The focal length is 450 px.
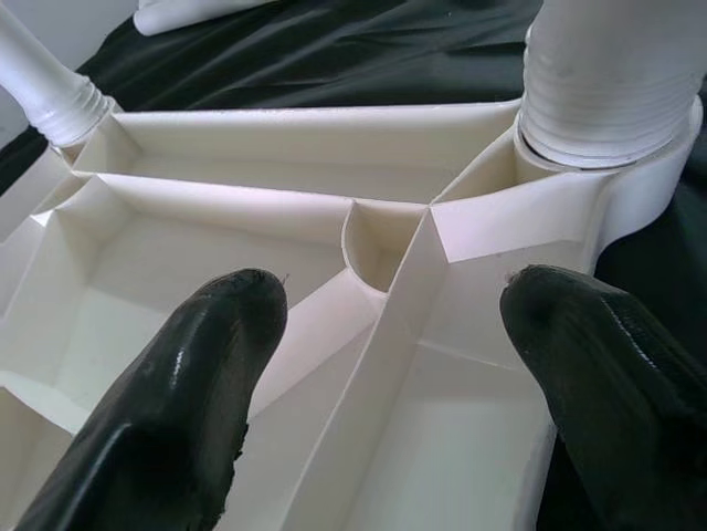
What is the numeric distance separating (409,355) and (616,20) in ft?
0.36

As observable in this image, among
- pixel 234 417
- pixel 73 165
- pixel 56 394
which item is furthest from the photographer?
pixel 73 165

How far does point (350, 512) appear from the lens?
0.13 m

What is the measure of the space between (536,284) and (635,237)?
0.308 ft

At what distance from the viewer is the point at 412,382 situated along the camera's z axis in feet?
0.47

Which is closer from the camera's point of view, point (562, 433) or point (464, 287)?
point (562, 433)

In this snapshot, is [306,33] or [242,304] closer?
[242,304]

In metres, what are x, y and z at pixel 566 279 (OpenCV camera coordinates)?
(0.038, 0.003, 0.082)

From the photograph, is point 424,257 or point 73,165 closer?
point 424,257

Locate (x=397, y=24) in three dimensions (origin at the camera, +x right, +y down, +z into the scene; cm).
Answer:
(2.7, -15.6, 28.9)

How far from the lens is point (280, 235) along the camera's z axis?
21.2 centimetres

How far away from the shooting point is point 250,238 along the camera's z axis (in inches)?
8.64

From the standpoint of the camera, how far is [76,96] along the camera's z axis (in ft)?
0.91

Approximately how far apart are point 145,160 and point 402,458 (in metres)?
0.26

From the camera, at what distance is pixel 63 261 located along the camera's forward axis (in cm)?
24.5

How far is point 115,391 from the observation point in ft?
0.20

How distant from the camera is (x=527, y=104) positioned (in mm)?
146

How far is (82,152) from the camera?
0.28 m

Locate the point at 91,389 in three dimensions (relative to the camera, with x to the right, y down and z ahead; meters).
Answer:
(-0.117, 0.055, 0.197)

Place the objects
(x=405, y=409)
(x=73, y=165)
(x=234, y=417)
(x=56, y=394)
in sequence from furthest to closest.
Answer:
1. (x=73, y=165)
2. (x=56, y=394)
3. (x=405, y=409)
4. (x=234, y=417)

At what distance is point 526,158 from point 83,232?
0.24m

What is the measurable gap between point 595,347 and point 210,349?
59mm

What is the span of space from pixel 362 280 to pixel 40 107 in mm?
237
